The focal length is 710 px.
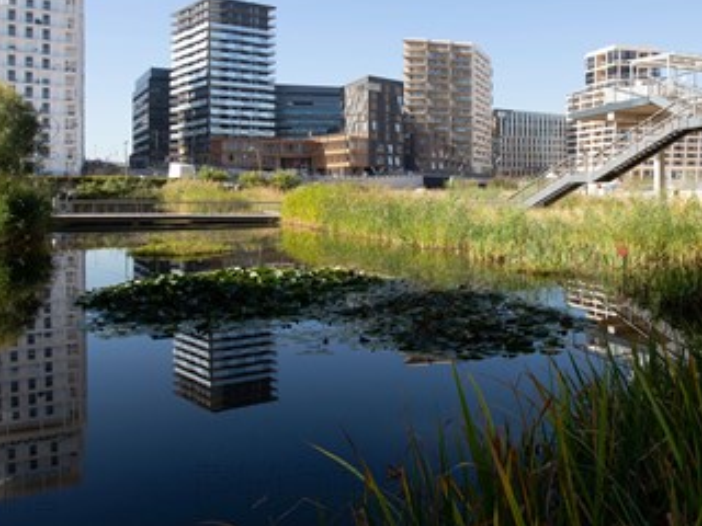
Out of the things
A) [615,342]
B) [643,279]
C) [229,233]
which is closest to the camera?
[615,342]

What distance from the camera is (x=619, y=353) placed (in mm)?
6541

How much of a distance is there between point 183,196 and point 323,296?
29012 millimetres

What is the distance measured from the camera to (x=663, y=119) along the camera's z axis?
20089mm

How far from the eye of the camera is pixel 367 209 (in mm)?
22741

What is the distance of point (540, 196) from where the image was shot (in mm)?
22450

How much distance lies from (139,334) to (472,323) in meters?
3.97

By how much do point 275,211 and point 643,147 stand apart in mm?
19245

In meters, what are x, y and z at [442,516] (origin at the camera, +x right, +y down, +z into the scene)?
(0.34, 0.91, 2.66)

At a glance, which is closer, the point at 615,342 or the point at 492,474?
the point at 492,474

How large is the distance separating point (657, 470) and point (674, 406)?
28cm

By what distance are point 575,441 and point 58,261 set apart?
16670 mm

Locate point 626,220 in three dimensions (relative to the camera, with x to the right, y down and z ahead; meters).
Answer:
(5.50, -0.85, 13.82)

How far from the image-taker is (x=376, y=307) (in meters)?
9.89

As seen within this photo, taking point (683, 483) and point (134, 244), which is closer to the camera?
point (683, 483)

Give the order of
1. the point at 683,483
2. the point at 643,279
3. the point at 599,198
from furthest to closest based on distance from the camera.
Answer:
the point at 599,198
the point at 643,279
the point at 683,483

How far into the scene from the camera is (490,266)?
14.3 metres

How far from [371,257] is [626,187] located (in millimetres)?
16002

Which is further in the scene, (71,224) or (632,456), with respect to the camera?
(71,224)

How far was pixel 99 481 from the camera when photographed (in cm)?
472

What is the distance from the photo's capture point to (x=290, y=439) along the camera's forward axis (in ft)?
17.2

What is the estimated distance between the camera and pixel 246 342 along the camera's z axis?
825 cm

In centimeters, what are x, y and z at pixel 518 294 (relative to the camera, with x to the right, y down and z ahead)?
(253, 47, 1065)
